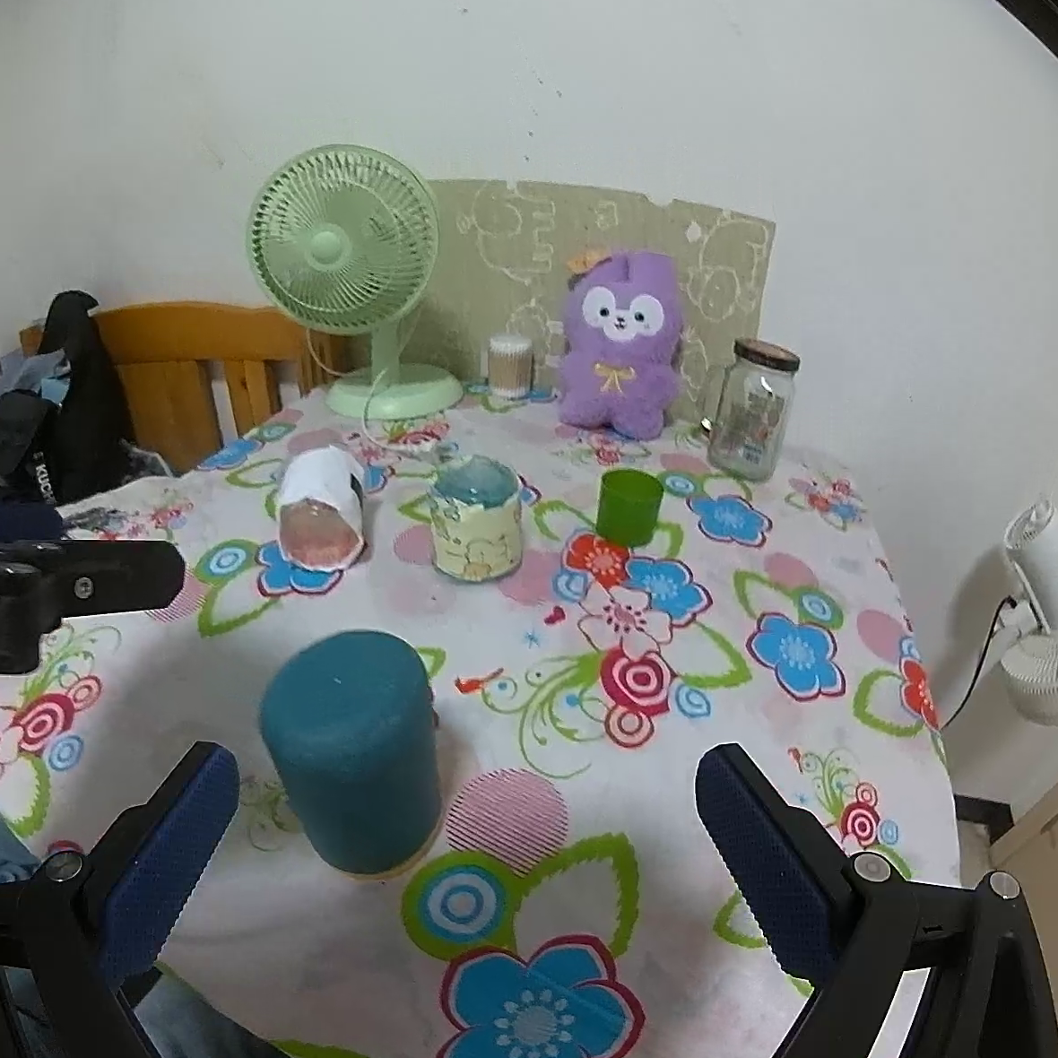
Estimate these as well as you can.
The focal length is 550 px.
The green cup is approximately 4.7 cm in width.
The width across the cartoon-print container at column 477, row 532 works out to 5.8 cm.
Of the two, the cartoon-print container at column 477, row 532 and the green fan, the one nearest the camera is the cartoon-print container.
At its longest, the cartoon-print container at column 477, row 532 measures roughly 8.7 cm.
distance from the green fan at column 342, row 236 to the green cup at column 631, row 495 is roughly 37.1 cm
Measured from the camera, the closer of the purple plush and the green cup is the green cup.
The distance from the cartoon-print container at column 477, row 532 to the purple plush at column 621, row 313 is 35.9 cm.
